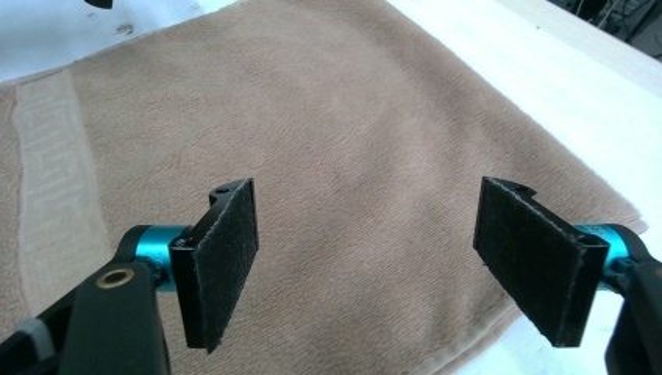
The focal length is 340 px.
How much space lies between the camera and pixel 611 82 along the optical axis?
0.276 metres

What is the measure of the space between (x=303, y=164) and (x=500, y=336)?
0.154 meters

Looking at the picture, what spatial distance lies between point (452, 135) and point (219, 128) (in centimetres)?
17.3

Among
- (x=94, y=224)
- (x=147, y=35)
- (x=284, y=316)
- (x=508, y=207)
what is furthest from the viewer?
(x=147, y=35)

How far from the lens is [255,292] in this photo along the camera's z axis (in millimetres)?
188

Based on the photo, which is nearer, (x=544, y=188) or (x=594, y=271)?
(x=594, y=271)

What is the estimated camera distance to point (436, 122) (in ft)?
0.837

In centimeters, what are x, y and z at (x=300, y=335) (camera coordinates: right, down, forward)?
(-1.6, 7.7, 17.6)

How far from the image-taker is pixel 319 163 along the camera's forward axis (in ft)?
0.776

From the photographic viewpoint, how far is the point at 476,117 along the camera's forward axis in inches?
10.13

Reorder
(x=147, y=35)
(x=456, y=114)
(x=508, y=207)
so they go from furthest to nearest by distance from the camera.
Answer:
1. (x=147, y=35)
2. (x=456, y=114)
3. (x=508, y=207)

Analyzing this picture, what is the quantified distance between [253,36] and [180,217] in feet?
0.638

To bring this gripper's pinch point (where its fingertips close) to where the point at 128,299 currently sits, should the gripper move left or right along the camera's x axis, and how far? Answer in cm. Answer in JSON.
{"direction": "left", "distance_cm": 4.3}

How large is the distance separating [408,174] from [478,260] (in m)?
0.070

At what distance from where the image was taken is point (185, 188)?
8.97 inches

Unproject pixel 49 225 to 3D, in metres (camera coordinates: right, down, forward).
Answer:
(-0.180, 0.025, 0.215)

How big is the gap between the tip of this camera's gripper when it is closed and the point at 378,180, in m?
0.118

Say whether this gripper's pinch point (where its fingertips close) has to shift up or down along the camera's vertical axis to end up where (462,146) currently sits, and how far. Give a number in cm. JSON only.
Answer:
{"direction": "up", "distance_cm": 3.6}

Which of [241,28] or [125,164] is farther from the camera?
[241,28]

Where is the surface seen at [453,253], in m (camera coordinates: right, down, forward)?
(0.072, 0.039, 0.199)

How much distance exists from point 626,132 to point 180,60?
0.365 meters

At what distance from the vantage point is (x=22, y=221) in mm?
218

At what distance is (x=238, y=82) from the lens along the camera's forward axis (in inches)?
11.25

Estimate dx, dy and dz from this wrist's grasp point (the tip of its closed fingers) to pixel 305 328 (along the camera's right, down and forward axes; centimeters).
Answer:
(-2.2, 6.8, 6.5)

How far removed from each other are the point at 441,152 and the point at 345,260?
4.13 inches

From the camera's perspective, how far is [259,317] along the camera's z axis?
18.1cm

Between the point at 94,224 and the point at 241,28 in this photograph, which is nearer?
the point at 94,224
